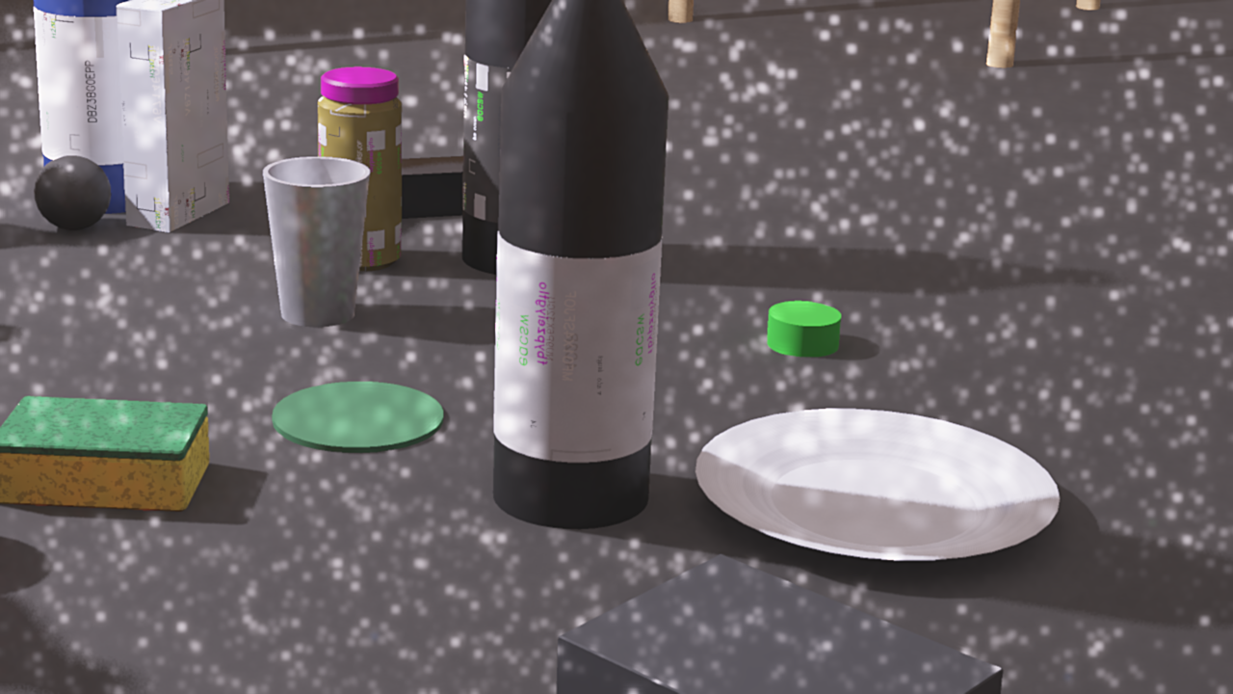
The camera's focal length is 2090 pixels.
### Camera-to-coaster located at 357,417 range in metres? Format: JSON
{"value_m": 1.26}

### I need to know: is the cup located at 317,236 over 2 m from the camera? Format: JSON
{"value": false}

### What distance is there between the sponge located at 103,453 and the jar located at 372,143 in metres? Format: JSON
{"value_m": 0.43}

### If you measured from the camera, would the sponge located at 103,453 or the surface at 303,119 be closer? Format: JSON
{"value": "sponge located at 103,453"}

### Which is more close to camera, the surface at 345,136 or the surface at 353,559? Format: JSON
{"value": "surface at 353,559"}

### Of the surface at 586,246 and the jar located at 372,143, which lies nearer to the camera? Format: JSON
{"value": "surface at 586,246"}

